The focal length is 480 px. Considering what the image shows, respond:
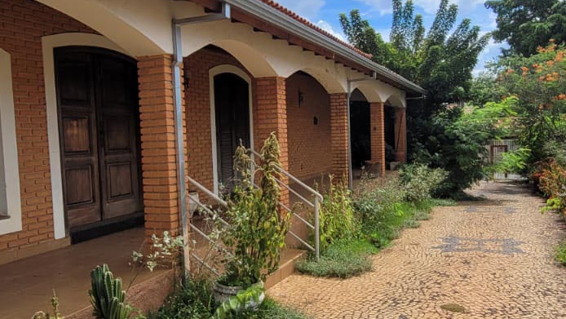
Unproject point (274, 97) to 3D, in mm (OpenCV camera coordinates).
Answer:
(-83, -836, 6566)

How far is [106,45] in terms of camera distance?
5.48 metres

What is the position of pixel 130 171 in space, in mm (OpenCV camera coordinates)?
(-2038, 177, 6636)

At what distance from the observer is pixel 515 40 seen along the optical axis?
88.0 feet

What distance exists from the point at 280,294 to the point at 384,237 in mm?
2990

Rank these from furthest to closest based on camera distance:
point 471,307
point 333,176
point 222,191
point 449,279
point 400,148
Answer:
point 400,148 > point 333,176 > point 222,191 > point 449,279 > point 471,307

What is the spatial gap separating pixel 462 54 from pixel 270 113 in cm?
898

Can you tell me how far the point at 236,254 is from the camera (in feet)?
14.3

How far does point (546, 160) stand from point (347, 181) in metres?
7.50

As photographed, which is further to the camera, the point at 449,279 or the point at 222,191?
the point at 222,191

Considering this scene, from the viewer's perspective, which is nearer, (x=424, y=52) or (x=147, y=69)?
(x=147, y=69)

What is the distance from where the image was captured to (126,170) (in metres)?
6.57

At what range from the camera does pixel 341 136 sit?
9.64 m

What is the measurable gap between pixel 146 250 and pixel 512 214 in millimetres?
8418

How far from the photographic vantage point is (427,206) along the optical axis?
11082 mm

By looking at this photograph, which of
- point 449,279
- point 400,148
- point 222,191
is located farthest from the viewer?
point 400,148

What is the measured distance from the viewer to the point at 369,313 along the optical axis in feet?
15.6

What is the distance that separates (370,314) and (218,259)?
1.62 metres

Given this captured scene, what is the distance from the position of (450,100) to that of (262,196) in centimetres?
1107

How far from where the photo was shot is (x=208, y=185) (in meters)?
7.82

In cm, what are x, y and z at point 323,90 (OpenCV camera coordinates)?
(109, -175, 1220)

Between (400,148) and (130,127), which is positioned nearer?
(130,127)

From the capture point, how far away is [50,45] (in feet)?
17.5
